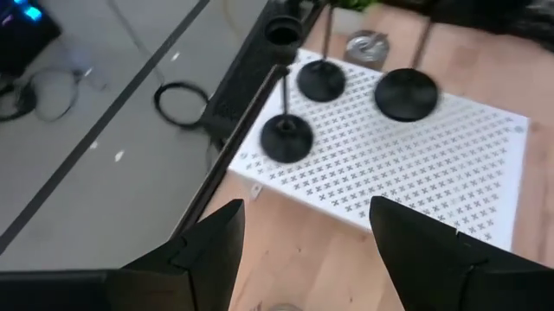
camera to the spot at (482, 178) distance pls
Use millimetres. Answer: 322 millimetres
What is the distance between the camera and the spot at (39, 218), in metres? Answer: 1.360 metres
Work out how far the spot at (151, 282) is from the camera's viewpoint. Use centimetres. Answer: 4.5 centimetres
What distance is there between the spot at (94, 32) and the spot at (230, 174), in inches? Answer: 81.9 inches
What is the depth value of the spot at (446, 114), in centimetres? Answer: 36.1 centimetres
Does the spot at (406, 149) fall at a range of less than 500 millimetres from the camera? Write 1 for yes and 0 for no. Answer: 1
